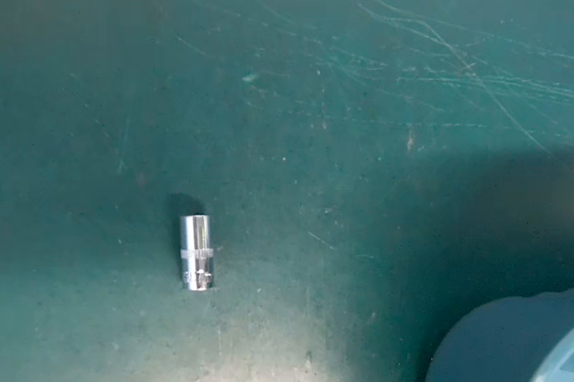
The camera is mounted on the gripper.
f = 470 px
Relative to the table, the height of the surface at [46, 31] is 0.0 centimetres.
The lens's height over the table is 17.5 centimetres.
